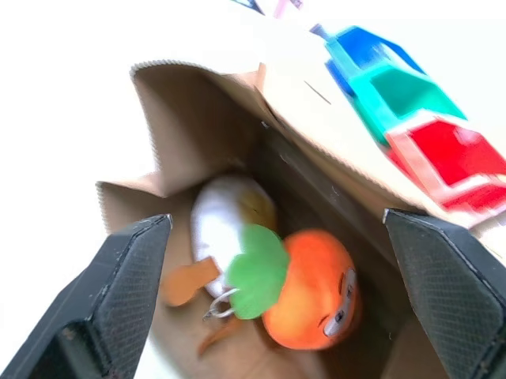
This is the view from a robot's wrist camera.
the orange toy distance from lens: 16.2 centimetres
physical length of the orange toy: 6.4 centimetres
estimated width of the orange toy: 4.6 centimetres
